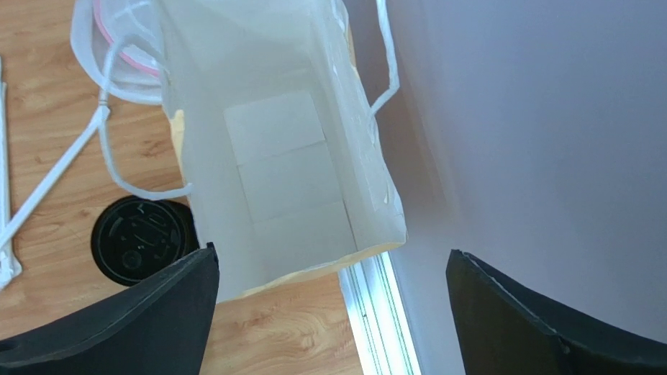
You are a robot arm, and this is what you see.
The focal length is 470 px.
1. In terms of depth, which comes first from the camera: the surface at x=163, y=252 or the surface at x=494, y=250? Tell me briefly.
the surface at x=494, y=250
2. How far away does the surface at x=275, y=314 sit from the point where this was shot, in mm? A rough figure will do. Tell me briefly.
519 mm or so.
3. What's the range from the camera to the surface at x=86, y=17, in mm? A rough figure will do. Tell me briefly.
Depth: 516 mm.
